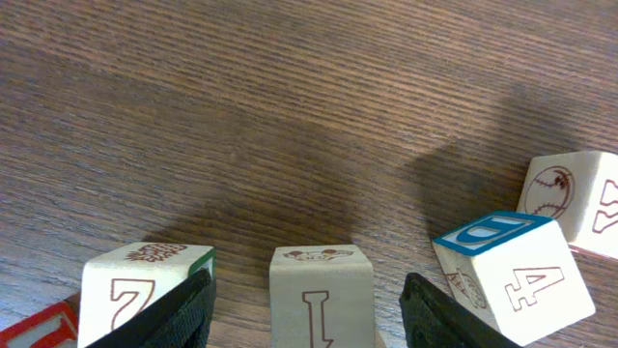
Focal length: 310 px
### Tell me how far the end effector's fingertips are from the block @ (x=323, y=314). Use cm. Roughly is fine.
1 centimetre

